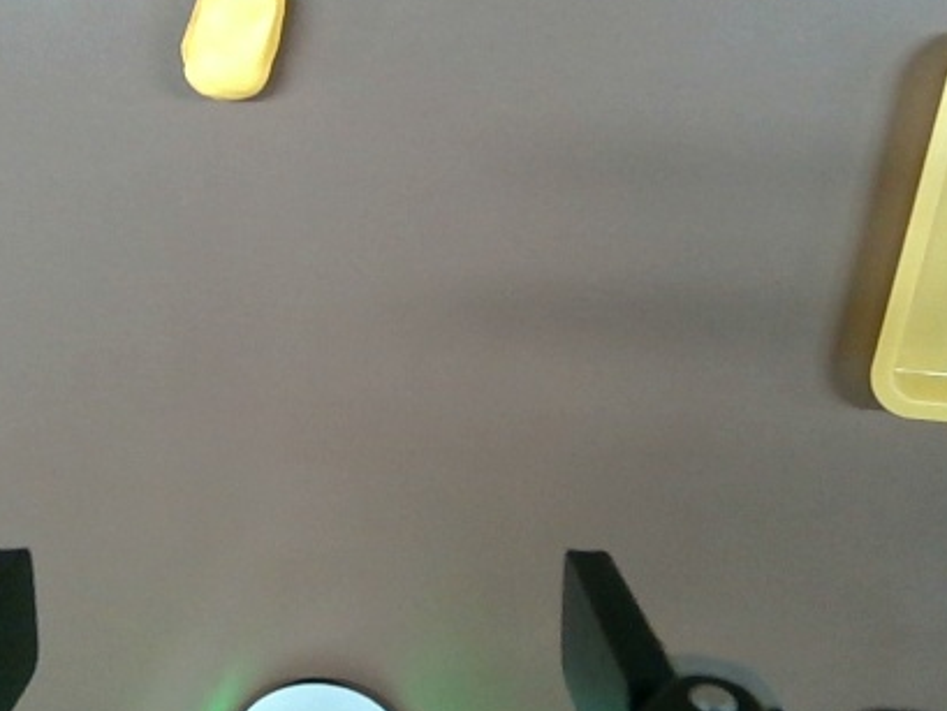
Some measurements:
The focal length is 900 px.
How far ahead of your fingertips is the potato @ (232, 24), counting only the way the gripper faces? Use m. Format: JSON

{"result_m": 0.396}

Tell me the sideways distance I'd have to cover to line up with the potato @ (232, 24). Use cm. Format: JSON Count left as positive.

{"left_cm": 6.6}

